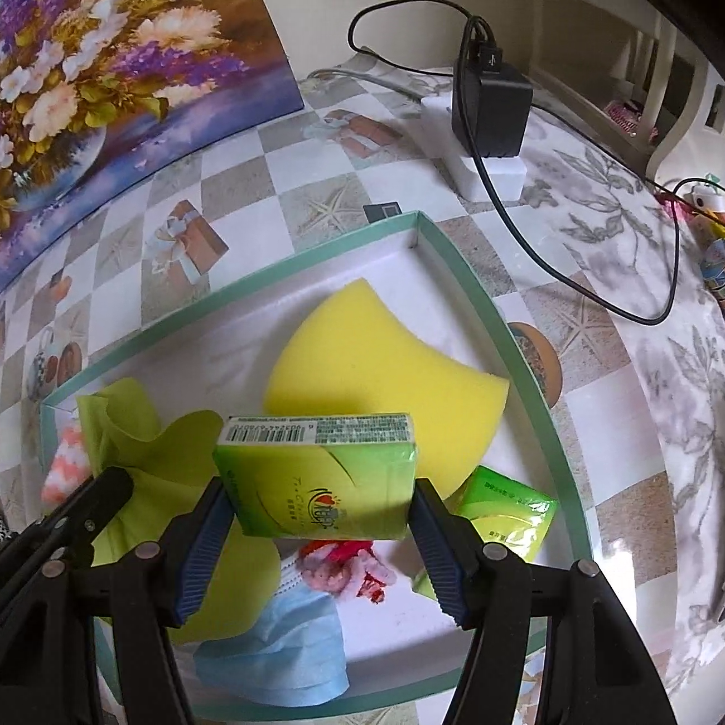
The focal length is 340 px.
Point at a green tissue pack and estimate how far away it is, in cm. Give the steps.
Location: (320, 480)
Edge pixels: (222, 479), (415, 476)
Size in pixels = sqrt((415 - 222)^2 + (479 - 476)^2) = 193 px
Actual size: about 6.2 cm
Depth = focal length * actual size / size in pixels = 340 * 6.2 / 193 = 10.9 cm
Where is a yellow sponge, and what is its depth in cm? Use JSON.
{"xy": [387, 368], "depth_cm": 14.4}
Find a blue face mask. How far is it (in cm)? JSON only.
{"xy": [287, 653], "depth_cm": 12.2}
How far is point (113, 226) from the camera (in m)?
0.275
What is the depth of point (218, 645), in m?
0.127
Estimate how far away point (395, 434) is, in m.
0.101
